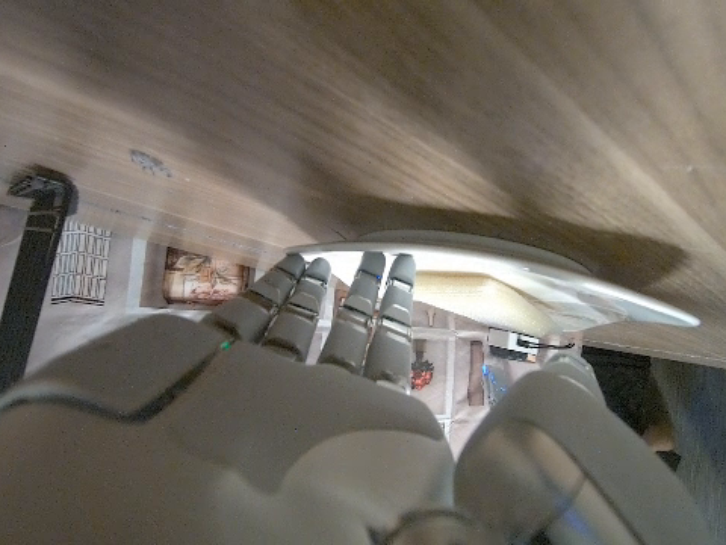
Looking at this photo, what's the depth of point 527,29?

Around 5 centimeters

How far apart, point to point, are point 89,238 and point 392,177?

Around 61 centimeters

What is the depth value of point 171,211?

Around 27 centimeters

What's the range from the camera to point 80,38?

Around 8 centimeters

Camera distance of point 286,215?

Around 20 centimeters

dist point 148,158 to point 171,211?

Around 12 centimeters

